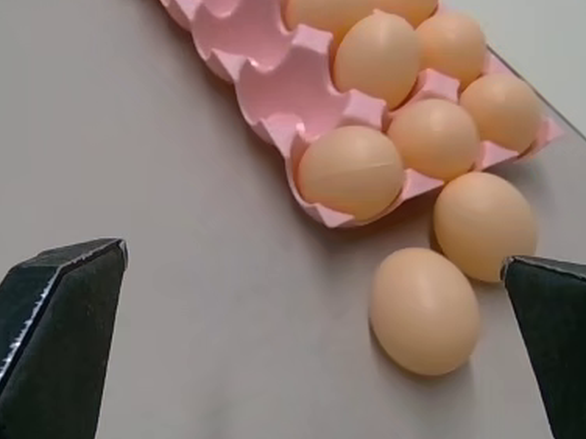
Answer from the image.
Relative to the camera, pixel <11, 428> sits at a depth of 57 millimeters.
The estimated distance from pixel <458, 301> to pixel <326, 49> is 136 millimeters.
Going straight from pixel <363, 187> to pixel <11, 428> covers 191 millimeters.
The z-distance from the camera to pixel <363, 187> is 238 millimeters.
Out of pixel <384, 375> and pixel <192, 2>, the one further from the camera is pixel <192, 2>.
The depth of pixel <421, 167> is 259 millimeters.
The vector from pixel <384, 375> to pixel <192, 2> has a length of 194 millimeters.
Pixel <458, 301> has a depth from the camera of 219 millimeters.
